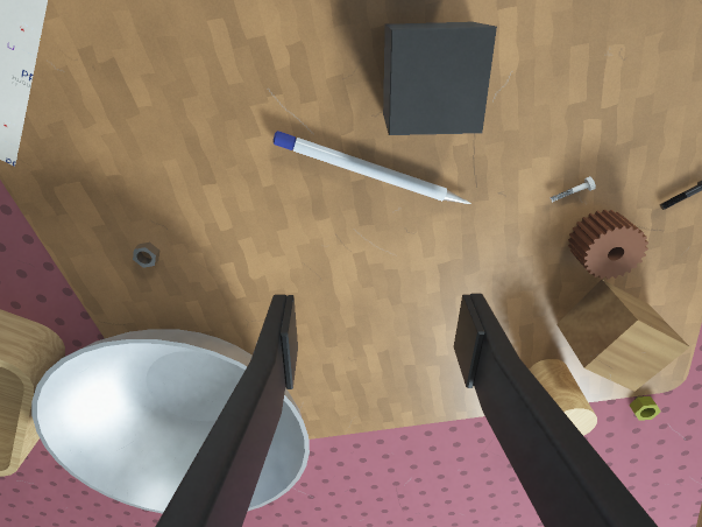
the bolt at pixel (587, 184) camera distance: 23.7 cm.
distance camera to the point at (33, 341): 28.3 cm.
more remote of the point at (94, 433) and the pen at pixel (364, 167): The point at (94, 433).
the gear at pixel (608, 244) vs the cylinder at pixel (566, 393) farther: The cylinder.
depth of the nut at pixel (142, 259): 26.3 cm.
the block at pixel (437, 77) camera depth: 17.7 cm.
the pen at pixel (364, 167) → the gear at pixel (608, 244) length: 13.7 cm.
